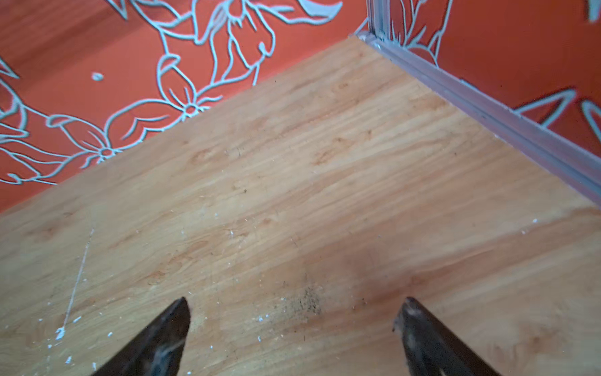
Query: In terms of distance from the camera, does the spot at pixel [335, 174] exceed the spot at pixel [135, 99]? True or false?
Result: false
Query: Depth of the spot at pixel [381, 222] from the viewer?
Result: approx. 227 millimetres
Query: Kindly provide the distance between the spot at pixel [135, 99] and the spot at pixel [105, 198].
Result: approx. 210 millimetres
